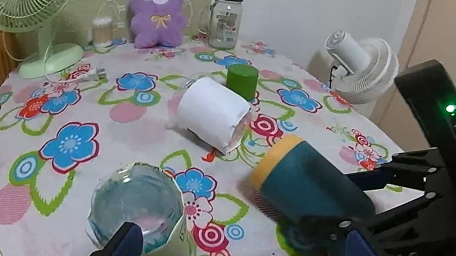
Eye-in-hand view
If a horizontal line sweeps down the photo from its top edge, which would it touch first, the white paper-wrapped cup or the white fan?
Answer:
the white fan
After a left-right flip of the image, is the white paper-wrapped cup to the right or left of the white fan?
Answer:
right
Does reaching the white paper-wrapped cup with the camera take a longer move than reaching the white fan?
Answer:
no
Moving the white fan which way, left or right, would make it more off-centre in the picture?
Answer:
right
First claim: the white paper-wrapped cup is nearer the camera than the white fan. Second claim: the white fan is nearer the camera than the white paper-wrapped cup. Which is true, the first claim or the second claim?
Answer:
the first claim
